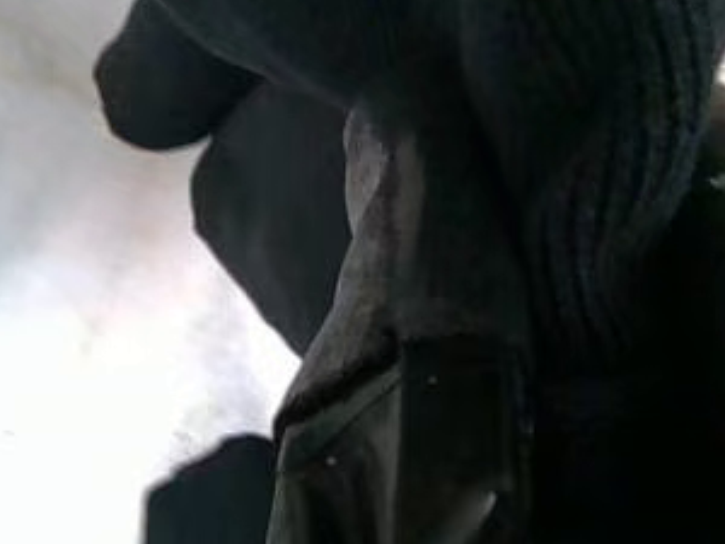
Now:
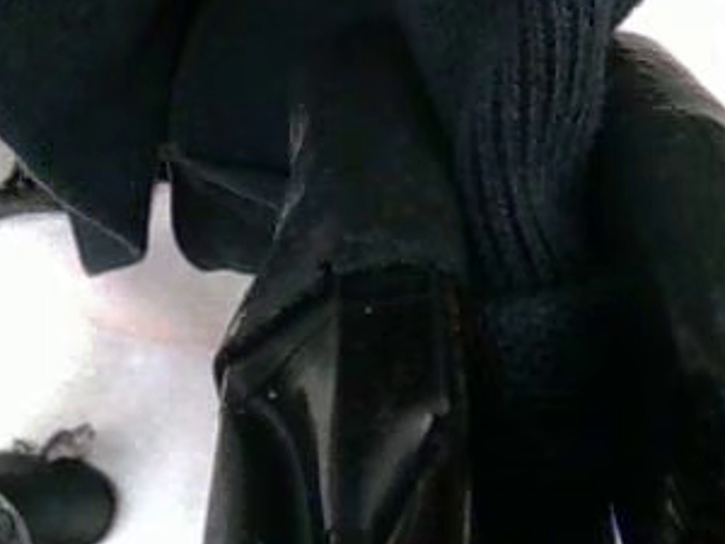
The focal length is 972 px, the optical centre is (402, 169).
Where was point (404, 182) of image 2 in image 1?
on the gripper
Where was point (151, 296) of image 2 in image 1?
out of view
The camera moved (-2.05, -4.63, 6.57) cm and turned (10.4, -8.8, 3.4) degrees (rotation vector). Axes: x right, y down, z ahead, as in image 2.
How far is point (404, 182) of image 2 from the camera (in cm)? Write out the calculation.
Match in image 1: it moves with the camera, so can't triangulate
Depth by eye ≈ 6.3 cm
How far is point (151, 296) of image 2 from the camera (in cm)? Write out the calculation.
Match in image 1: out of view, so can't triangulate
Depth by eye ≈ 68.8 cm
